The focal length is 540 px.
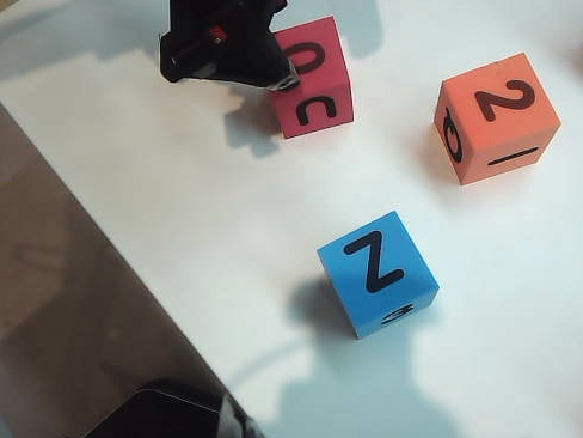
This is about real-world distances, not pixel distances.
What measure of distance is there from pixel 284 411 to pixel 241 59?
0.20 metres

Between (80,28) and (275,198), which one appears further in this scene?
(80,28)

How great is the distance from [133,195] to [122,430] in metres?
0.69

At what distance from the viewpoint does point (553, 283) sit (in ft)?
1.07

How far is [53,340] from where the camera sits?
1.14 meters

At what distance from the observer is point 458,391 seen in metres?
0.32

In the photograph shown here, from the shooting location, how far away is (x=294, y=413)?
0.33 m

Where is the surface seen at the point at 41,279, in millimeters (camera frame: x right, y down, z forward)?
(-545, 132, 1187)

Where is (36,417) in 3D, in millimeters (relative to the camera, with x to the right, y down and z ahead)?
(-516, 400, 1098)

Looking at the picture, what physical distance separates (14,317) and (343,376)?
105.5 centimetres

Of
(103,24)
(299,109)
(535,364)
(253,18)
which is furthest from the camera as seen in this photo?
(103,24)

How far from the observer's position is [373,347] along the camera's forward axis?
13.02 inches

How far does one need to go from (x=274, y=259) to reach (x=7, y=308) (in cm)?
103.2

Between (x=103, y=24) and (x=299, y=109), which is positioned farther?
(x=103, y=24)

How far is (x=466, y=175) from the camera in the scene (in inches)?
13.42

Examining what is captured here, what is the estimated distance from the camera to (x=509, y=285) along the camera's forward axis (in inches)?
13.03

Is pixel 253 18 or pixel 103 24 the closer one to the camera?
pixel 253 18

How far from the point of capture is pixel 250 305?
351 millimetres

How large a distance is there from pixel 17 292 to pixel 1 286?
0.137ft

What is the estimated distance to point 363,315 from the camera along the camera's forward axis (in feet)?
0.95

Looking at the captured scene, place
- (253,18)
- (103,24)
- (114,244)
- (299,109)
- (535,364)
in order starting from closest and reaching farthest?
1. (253,18)
2. (535,364)
3. (299,109)
4. (114,244)
5. (103,24)

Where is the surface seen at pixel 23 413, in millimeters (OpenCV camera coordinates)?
(-545, 395, 1104)
